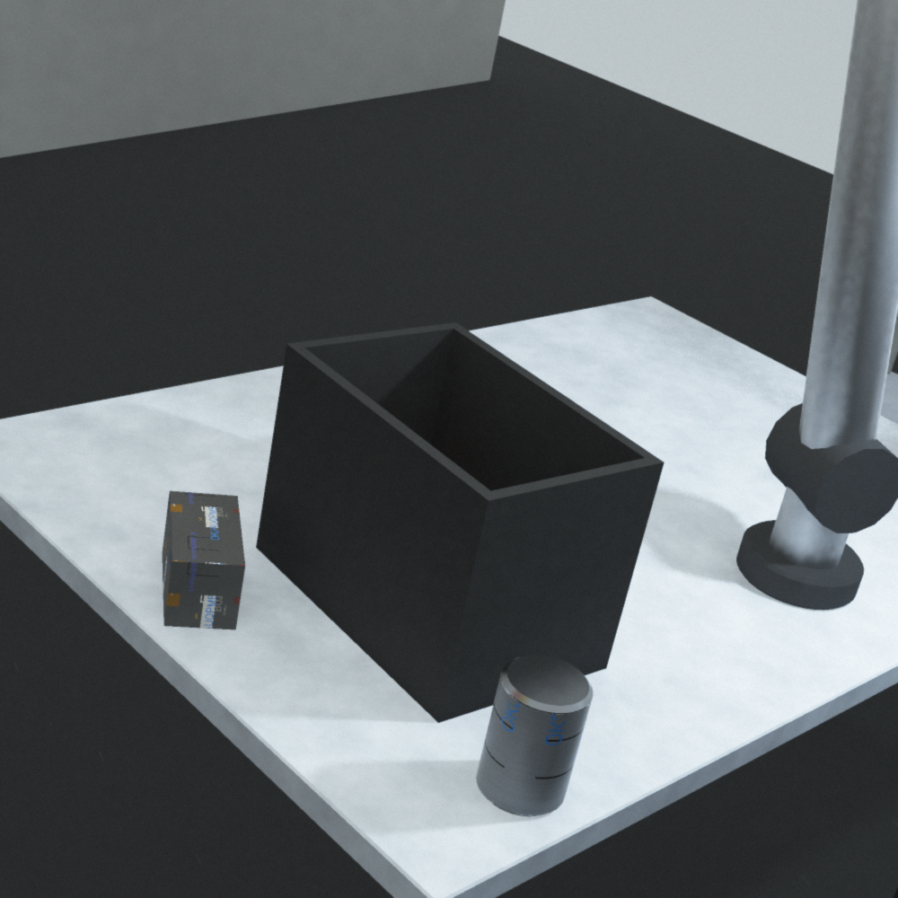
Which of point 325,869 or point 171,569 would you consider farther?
point 325,869

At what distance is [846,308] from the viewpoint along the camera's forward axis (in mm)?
1486

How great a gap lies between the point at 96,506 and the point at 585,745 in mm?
543

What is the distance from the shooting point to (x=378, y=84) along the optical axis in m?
5.829

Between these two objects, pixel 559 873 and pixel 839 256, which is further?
pixel 559 873

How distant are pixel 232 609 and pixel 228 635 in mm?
24

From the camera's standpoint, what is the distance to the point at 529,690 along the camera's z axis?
120.3 cm

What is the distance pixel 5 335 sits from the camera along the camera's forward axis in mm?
3455

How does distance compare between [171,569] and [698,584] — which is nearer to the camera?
[171,569]

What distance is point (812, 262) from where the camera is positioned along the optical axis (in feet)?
16.525

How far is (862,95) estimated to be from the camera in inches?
54.76

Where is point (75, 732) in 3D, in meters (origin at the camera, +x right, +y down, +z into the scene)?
(-0.553, 0.420, 2.308)

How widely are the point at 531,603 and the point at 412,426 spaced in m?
0.300

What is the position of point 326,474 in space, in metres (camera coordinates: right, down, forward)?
(-0.111, 0.023, 1.407)

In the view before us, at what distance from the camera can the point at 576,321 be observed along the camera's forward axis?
7.313ft

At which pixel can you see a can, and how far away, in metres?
[533,735], 1.200 metres

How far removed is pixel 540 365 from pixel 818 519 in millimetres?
578

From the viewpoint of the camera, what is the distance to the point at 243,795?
2.253 meters
